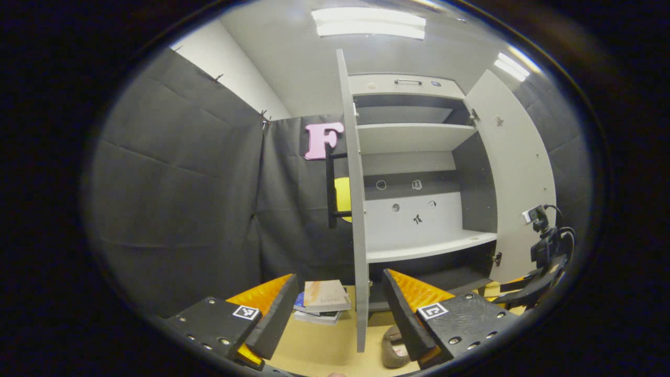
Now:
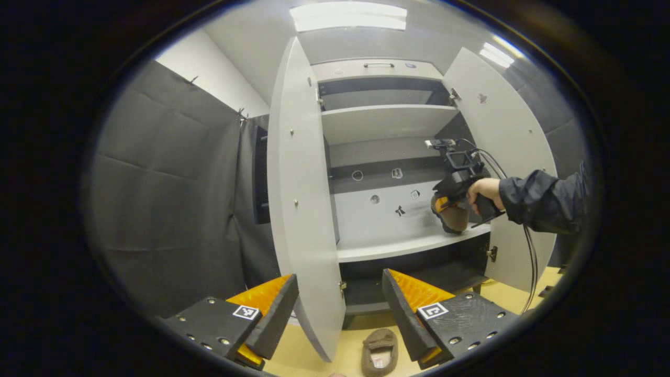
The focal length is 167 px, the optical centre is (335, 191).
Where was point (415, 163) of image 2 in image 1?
[433, 176]
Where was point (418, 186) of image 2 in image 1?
[435, 197]
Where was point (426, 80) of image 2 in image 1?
[449, 99]
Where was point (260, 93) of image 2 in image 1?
[279, 95]
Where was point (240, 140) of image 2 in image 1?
[263, 141]
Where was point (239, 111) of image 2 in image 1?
[262, 113]
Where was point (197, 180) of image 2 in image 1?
[220, 179]
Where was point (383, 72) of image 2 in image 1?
[412, 90]
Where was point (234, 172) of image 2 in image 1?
[256, 173]
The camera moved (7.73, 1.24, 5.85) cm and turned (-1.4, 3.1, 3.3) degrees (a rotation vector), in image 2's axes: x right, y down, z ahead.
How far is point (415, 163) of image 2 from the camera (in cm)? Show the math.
In image 1: (433, 176)
Lens distortion: too large to triangulate
Estimated depth ≈ 66.4 cm
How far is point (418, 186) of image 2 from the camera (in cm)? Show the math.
In image 1: (435, 197)
Lens distortion: too large to triangulate
Estimated depth ≈ 65.6 cm
